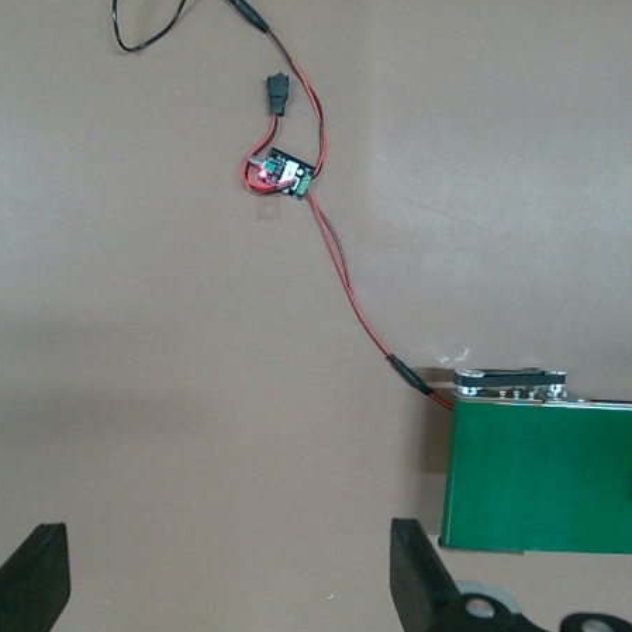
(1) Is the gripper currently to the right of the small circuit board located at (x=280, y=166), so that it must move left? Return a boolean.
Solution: False
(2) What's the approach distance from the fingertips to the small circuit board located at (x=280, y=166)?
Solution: About 394 mm along the axis.
